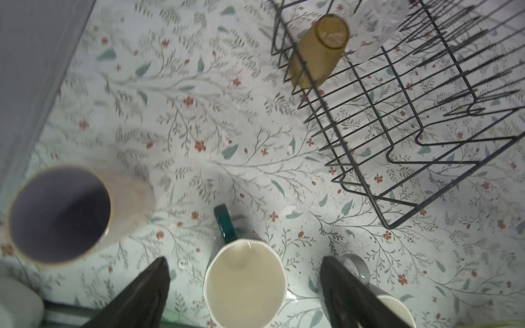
What's the horizontal offset of the amber tumbler from the tool tip in this view? Answer: Something like 93 mm right.
In this image, is the dish rack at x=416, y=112 less than 570 mm from the tips of the fingers? Write 1 for yes and 0 for no. Answer: 1
What depth does the camera see the amber tumbler at? Answer: Roughly 238 mm from the viewpoint.
